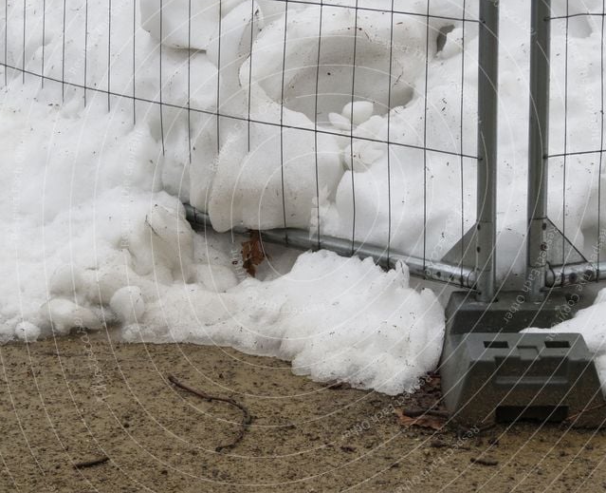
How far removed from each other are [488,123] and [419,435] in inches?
42.5

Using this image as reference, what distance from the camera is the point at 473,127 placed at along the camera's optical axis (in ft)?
13.1

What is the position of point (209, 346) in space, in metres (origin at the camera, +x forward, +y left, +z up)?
(3.72, 0.32, -0.34)

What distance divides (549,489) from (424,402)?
1.96ft

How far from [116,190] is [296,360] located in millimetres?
1219

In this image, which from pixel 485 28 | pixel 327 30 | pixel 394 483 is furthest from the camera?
pixel 327 30

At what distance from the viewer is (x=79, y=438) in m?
3.09

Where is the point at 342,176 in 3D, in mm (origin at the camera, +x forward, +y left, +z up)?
(4110, -150, 265)

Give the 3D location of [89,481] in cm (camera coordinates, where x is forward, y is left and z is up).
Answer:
(286, 56, -61)

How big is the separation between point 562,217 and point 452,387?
865 millimetres

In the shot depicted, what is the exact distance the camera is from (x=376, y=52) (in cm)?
430

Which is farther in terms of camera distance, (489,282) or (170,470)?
(489,282)

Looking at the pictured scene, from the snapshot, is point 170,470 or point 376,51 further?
point 376,51

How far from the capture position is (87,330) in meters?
3.81

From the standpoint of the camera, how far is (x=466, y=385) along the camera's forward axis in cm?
312

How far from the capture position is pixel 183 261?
13.4ft

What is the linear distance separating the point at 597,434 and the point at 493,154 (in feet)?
3.28

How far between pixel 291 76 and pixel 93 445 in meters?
1.82

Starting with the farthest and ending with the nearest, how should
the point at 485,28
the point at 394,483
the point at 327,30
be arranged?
the point at 327,30, the point at 485,28, the point at 394,483

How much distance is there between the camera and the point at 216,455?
300 centimetres

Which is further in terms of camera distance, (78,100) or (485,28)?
(78,100)

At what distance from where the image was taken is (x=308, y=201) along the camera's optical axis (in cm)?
409

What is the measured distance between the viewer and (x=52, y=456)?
9.80 feet
